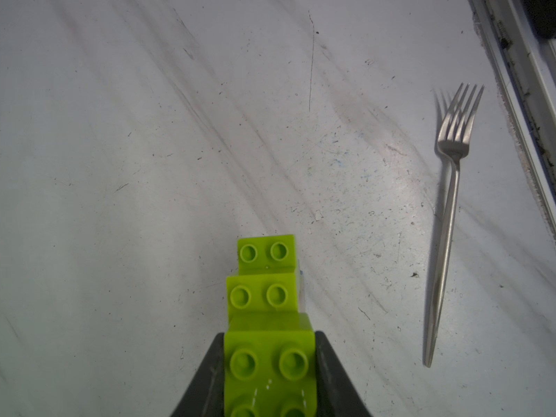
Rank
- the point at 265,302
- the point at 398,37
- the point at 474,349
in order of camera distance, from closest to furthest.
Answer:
the point at 265,302 → the point at 474,349 → the point at 398,37

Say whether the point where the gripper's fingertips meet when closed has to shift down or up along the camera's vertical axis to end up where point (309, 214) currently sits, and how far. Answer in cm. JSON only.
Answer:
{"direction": "up", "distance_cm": 4.6}

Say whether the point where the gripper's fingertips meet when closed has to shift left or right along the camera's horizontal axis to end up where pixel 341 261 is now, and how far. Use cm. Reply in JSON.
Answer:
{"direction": "right", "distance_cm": 5.9}

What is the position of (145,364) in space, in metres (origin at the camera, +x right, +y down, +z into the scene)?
(-0.118, 0.130, 0.203)

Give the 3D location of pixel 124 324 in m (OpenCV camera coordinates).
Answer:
(-0.140, 0.099, 0.206)

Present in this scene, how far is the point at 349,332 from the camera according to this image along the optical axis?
0.658 feet

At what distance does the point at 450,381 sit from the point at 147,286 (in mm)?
268

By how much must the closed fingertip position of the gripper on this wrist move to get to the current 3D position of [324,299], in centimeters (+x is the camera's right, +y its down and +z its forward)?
(4.4, 2.3, 10.8)

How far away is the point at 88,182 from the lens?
218 millimetres

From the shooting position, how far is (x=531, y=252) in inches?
7.92

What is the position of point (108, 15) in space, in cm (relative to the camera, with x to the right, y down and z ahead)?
(-17.2, -18.3, 23.1)

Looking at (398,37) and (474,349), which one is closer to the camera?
(474,349)

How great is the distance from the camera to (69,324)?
20.8cm

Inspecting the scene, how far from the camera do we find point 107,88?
0.23 m

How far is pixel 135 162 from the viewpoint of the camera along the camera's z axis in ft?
0.71

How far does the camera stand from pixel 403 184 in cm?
20.9

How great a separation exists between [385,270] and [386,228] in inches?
1.32

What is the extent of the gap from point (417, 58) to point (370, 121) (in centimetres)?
6.9

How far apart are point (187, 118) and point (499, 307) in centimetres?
31.0

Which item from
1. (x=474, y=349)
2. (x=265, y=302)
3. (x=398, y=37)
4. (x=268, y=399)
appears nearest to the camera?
(x=268, y=399)

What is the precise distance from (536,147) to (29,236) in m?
0.48

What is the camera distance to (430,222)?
0.21 meters

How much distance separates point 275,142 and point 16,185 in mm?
258

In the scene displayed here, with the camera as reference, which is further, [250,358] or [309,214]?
[309,214]

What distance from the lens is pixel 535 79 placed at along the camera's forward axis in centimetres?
21.5

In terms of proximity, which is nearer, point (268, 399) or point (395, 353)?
point (268, 399)

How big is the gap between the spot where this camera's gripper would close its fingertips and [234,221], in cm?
12.8
